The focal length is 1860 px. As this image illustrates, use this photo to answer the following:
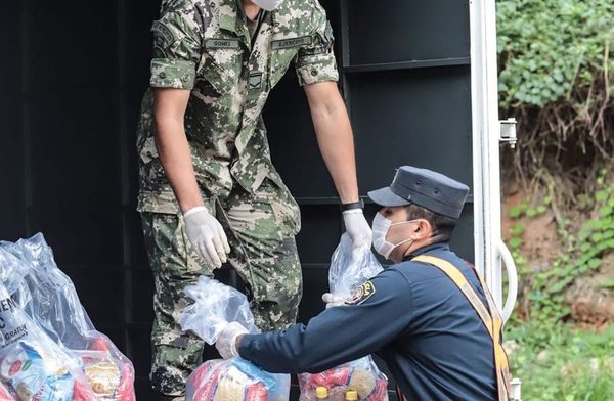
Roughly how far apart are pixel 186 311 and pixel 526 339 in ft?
22.3

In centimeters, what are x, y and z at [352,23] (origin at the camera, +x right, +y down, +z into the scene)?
(16, -62, 647)

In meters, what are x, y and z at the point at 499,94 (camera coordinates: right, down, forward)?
(1.24, -0.68, 11.97)

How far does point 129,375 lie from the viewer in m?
4.94

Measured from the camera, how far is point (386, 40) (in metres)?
6.36

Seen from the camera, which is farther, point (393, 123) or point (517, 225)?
point (517, 225)

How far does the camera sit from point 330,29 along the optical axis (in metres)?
5.92

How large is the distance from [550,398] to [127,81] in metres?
3.13

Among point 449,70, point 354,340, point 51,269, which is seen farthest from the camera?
point 449,70

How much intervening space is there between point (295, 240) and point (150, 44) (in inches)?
52.1

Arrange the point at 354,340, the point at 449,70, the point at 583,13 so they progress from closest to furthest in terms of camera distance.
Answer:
the point at 354,340, the point at 449,70, the point at 583,13

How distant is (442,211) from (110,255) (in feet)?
11.0

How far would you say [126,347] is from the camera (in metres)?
7.43

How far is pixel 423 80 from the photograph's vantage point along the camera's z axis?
20.6 feet

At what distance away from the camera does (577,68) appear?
458 inches

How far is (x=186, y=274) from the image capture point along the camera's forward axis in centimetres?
546

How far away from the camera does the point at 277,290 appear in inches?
227

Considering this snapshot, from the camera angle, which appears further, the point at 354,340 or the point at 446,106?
the point at 446,106

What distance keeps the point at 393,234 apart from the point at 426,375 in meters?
0.43

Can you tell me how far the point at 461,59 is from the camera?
6070 millimetres

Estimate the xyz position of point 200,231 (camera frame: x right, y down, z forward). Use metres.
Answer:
(-0.29, 0.09, 5.08)

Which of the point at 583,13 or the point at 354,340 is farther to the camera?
the point at 583,13

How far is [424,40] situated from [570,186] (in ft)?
20.0
